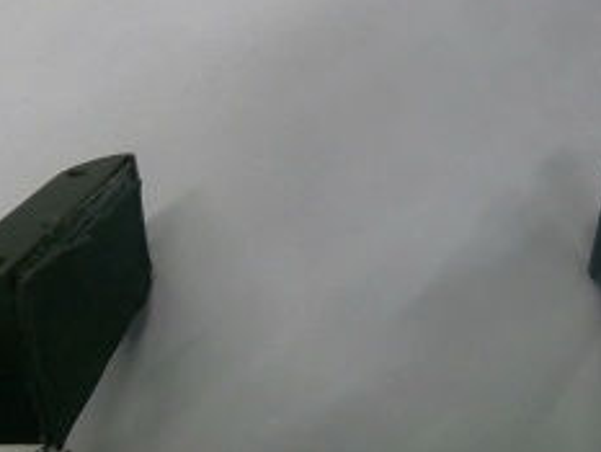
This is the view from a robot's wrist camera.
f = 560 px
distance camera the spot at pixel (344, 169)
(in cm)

11.1 centimetres

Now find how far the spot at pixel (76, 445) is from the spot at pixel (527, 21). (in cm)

12.3 centimetres

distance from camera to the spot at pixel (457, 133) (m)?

0.113 metres

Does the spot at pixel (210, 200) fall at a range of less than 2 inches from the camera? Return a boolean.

false

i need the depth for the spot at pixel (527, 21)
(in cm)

12.2 centimetres

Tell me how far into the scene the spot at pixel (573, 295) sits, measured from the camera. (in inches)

3.9 inches

